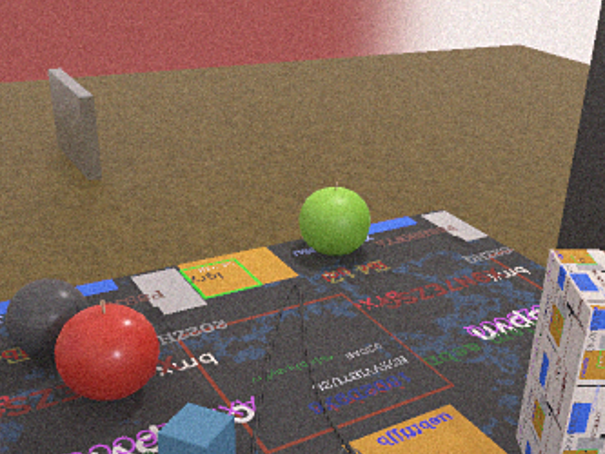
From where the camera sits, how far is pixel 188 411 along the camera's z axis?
21.86 inches

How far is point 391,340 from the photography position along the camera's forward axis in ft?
2.343

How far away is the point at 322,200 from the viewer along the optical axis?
84.4cm

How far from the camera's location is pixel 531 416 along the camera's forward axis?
54.8cm

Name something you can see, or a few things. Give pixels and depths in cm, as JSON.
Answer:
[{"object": "box", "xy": [580, 380], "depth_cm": 46.2}]

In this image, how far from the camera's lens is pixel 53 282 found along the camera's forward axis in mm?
670
